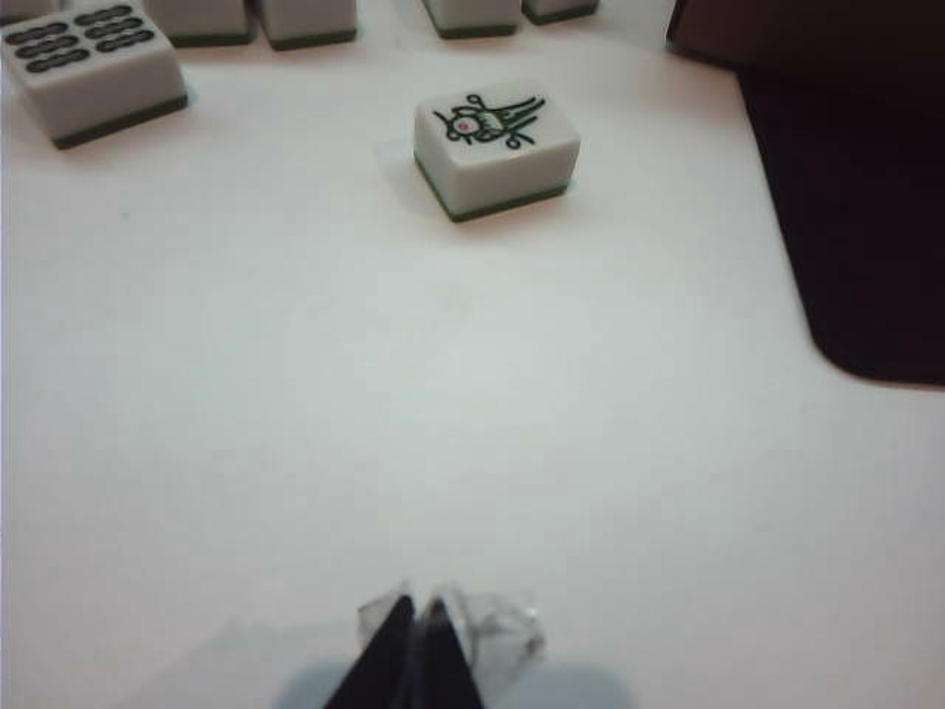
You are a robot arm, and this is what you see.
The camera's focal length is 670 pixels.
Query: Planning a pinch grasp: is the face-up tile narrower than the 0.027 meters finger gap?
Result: no
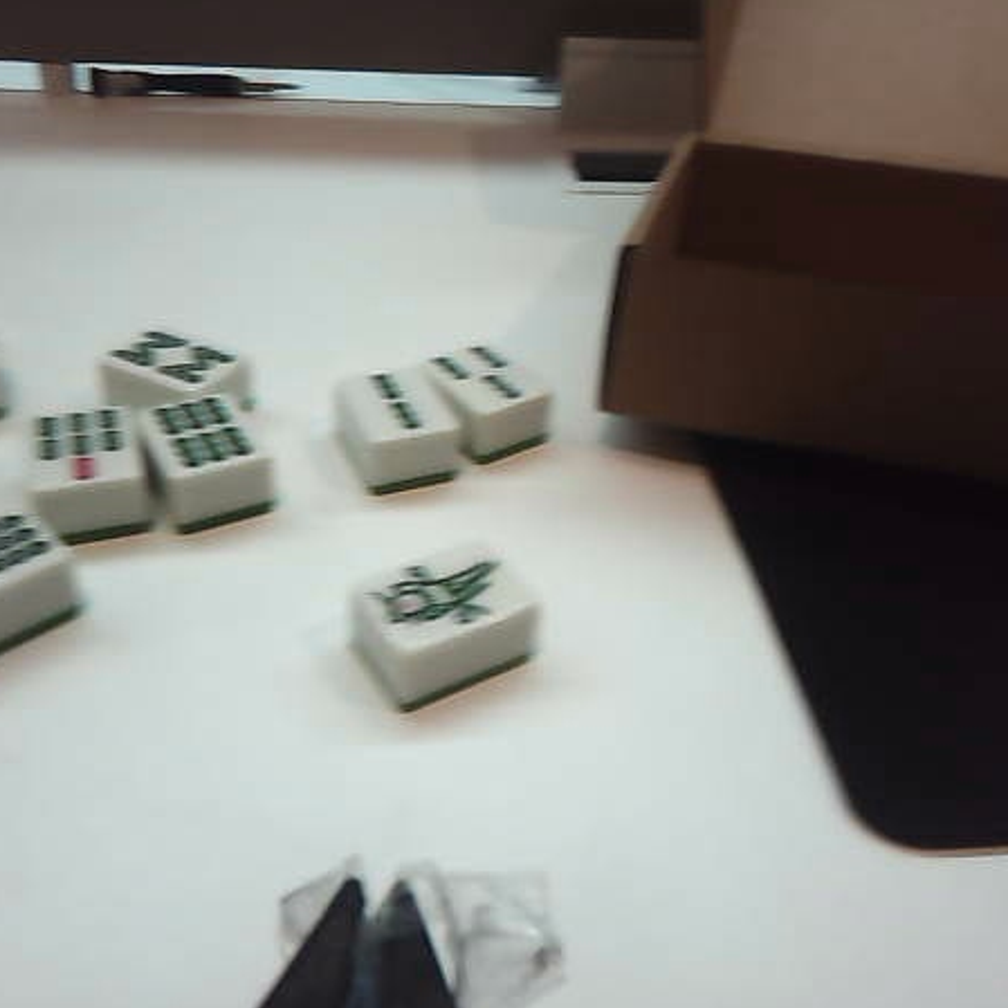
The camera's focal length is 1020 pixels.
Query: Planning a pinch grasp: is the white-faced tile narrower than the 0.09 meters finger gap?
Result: yes
